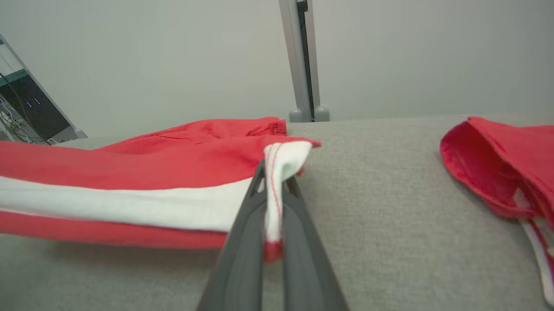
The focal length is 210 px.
1. Let me check the distance from point <169, 58> to point <95, 276>. In cm, please.
59.1 centimetres
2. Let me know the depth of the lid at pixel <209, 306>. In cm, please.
not in view
3. Is it more than 100 centimetres from the camera to point <313, 39>?
no
4. please estimate depth for the grey post at pixel <299, 61>
In cm, please.
52.0 centimetres
